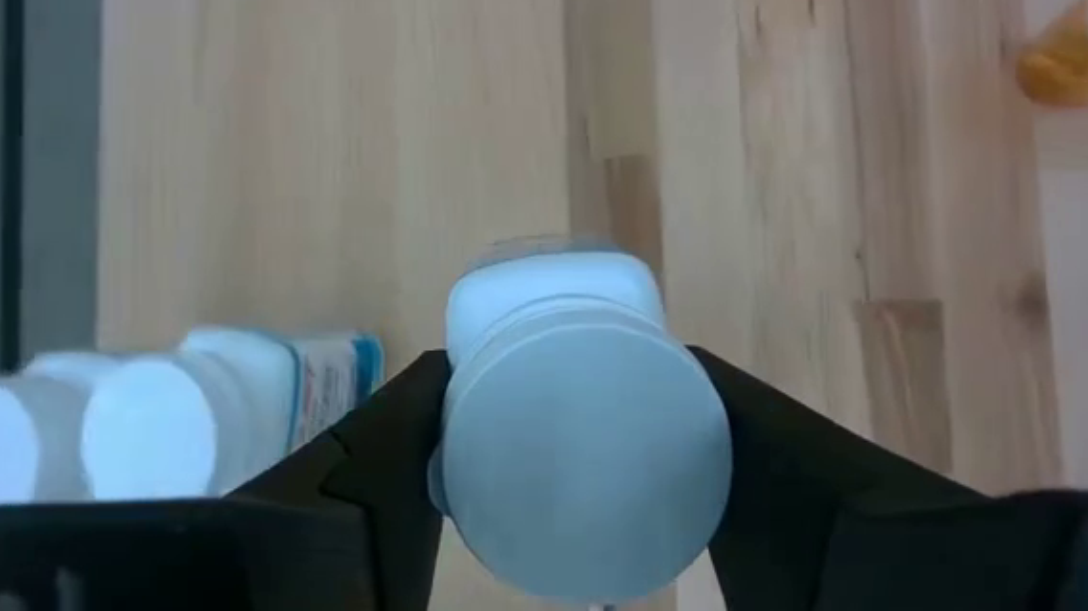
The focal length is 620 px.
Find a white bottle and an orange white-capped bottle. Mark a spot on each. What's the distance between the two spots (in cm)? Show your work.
White bottle: pixel (581, 466), depth: about 8.0 cm
Orange white-capped bottle: pixel (1062, 64), depth: about 27.7 cm
Offset across the image: about 27.1 cm
Depth offset = 27.7 - 8.0 = 19.7 cm
Distance = sqrt(offset across the image^2 + depth offset^2) = sqrt(27.1^2 + 19.7^2) = 33.5 cm
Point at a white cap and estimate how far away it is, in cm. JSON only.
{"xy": [2, 429], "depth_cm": 15.2}
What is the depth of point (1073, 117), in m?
0.29
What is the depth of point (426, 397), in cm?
8.6
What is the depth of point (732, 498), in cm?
8.1
